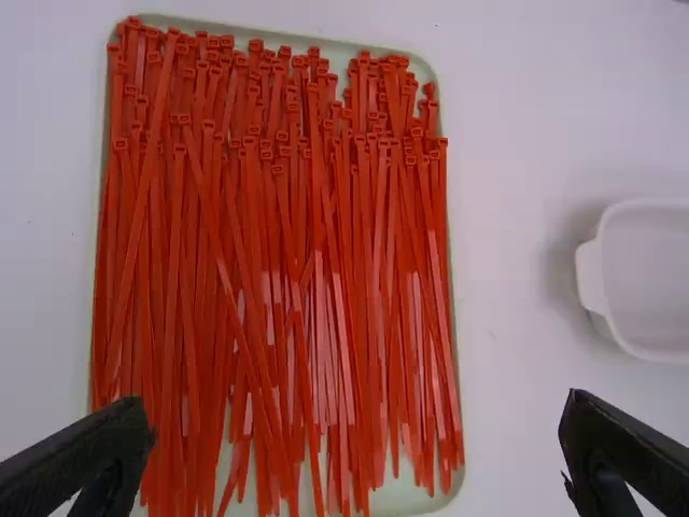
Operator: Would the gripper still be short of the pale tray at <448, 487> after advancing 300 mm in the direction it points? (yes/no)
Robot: no
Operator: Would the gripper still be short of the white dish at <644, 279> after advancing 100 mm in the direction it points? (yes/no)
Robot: yes
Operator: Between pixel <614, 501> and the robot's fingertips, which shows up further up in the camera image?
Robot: In the camera image, the robot's fingertips appear further up.
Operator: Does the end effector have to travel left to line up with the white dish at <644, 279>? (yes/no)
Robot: no
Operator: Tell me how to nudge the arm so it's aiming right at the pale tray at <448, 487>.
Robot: The gripper is lined up with the pale tray at <448, 487> once it moves 73 mm right and 227 mm down.
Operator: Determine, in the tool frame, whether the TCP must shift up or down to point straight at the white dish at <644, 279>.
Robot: For pointing at the white dish at <644, 279>, the required vertical shift in the gripper's frame is down.
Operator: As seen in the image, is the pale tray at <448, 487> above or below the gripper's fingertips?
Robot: In the image, the pale tray at <448, 487> is below the gripper's fingertips.
